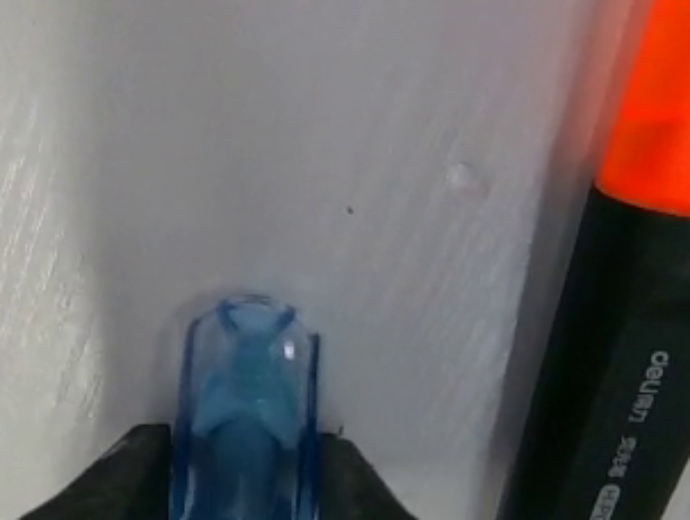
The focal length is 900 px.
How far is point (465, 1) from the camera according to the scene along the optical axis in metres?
0.123

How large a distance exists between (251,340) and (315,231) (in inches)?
0.74

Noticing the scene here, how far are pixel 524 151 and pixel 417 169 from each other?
0.050 feet

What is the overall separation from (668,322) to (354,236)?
0.045 meters

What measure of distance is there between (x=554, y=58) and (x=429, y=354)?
47 millimetres

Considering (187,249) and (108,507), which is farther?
(187,249)

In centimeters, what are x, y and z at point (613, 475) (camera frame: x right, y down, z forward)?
(4.1, 3.3, 13.6)

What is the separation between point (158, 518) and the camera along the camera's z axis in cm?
12.2

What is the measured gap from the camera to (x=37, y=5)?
120 mm

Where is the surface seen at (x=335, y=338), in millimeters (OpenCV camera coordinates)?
(-2, 12, 140)

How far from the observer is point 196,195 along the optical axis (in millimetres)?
131

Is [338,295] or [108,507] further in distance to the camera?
[338,295]

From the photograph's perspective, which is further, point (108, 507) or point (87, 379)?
point (87, 379)

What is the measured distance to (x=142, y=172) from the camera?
12.9 centimetres

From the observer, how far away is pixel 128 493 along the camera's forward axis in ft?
0.354

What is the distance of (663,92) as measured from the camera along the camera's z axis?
11.6 cm

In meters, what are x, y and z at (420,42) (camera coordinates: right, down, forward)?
(0.010, -0.029, 0.125)

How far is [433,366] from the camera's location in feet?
0.469

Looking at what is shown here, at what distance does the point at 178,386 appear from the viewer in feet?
0.464

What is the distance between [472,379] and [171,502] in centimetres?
5.2
